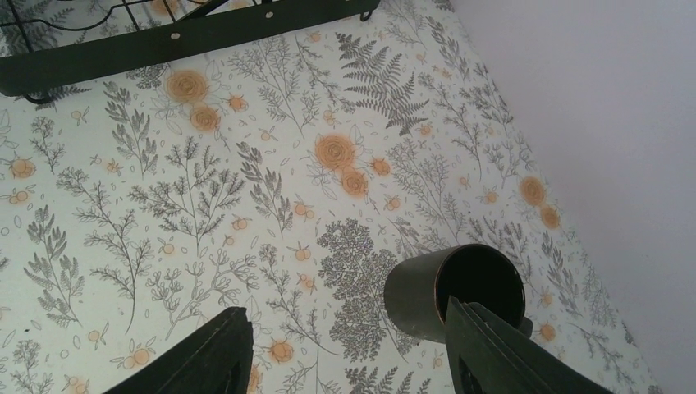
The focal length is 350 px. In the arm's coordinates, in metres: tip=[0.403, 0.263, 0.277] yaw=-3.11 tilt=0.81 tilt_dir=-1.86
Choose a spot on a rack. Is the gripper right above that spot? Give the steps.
Rack: at (66, 48)
Going straight down, the gripper lands at: (272, 318)
Offset right in the image ~ -0.191 m
Offset up in the image ~ 0.215 m
Image right, in the arm's axes = (cos(yaw), sin(yaw)) = (cos(-3.11), sin(-3.11)) = (-1.000, -0.032)
Image up, in the arm's axes = (-sin(yaw), cos(yaw)) = (0.032, -1.000)
Move = offset right * image right + offset up * image up = -0.191 * (-1.000, -0.032) + 0.215 * (0.032, -1.000) = (0.198, -0.209) m
Goal = tip + move = (0.403, 0.263) + (0.198, -0.209) = (0.601, 0.054) m
Distance to move = sqrt(0.198**2 + (-0.209)**2) = 0.288 m
Lined up (within 0.02 m)? 0.288 >= 0.02, so no
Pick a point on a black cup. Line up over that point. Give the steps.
Black cup: at (469, 272)
Going straight down, the gripper lands at: (272, 318)
Offset right in the image ~ 0.172 m
Offset up in the image ~ 0.041 m
Image right, in the arm's axes = (cos(yaw), sin(yaw)) = (cos(-3.11), sin(-3.11)) = (-1.000, -0.032)
Image up, in the arm's axes = (-sin(yaw), cos(yaw)) = (0.032, -1.000)
Move = offset right * image right + offset up * image up = 0.172 * (-1.000, -0.032) + 0.041 * (0.032, -1.000) = (-0.171, -0.047) m
Goal = tip + move = (0.403, 0.263) + (-0.171, -0.047) = (0.232, 0.216) m
Distance to move = sqrt((-0.171)**2 + (-0.047)**2) = 0.177 m
Already lined up (within 0.02 m)? 0.177 >= 0.02, so no
